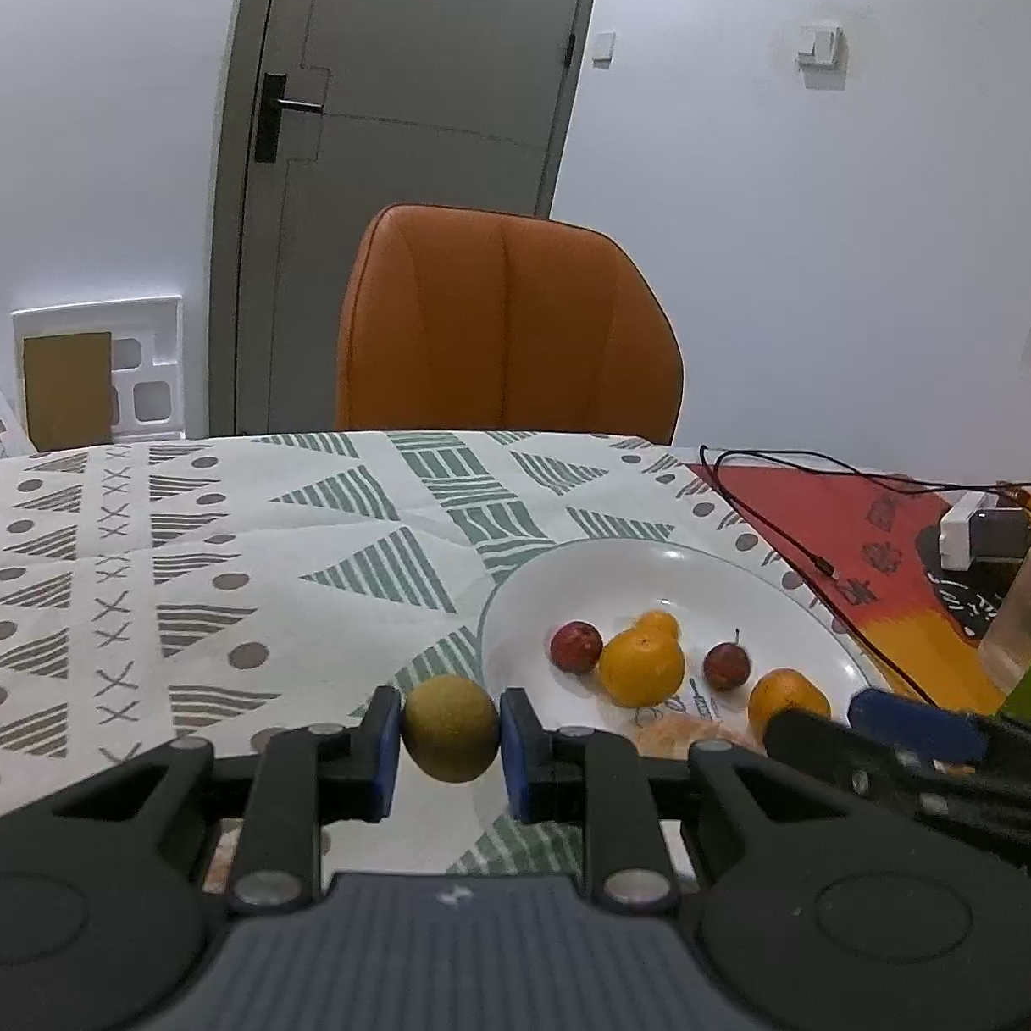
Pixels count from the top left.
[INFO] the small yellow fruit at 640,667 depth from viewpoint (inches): 11
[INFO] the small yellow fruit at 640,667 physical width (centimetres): 4
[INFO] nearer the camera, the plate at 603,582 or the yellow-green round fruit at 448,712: yellow-green round fruit
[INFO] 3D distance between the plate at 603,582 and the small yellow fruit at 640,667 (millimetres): 67
